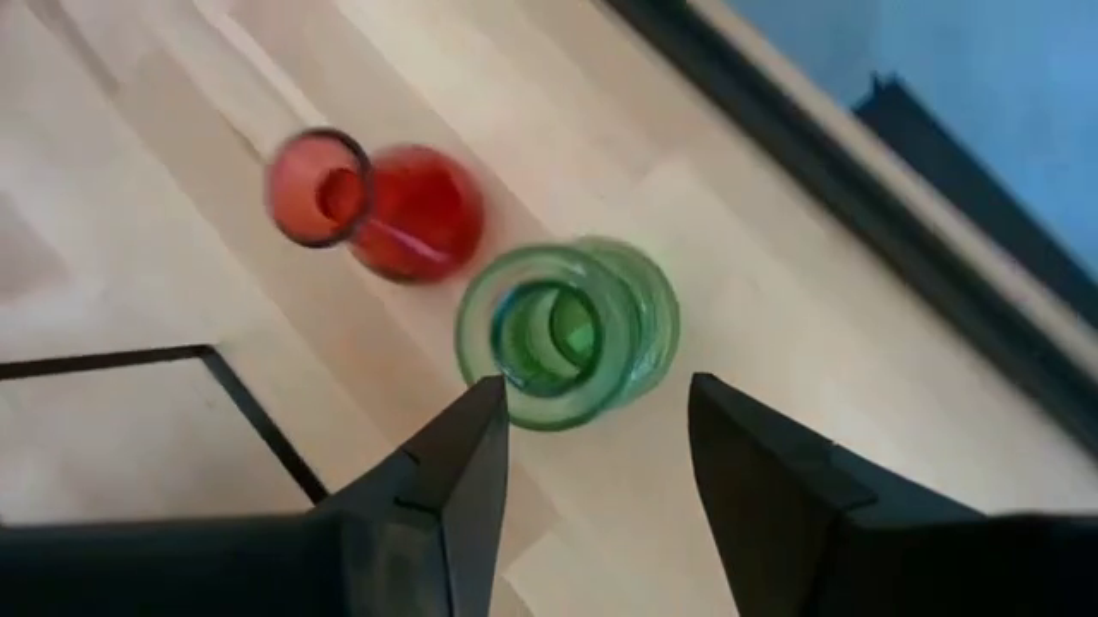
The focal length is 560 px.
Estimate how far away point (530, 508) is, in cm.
29.5
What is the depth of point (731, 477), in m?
0.087
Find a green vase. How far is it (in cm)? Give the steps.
Position in the image: (592, 365)
Opposite edges: (539, 246), (595, 415)
Apparent size = sqrt((595 - 539)^2 + (415 - 246)^2) = 178 px
Real size: about 5.0 cm
Distance = focal length * real size / apparent size = 560 * 5.0 / 178 = 15.7 cm
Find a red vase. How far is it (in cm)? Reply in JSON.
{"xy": [361, 189], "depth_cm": 20.5}
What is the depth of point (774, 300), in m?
0.267
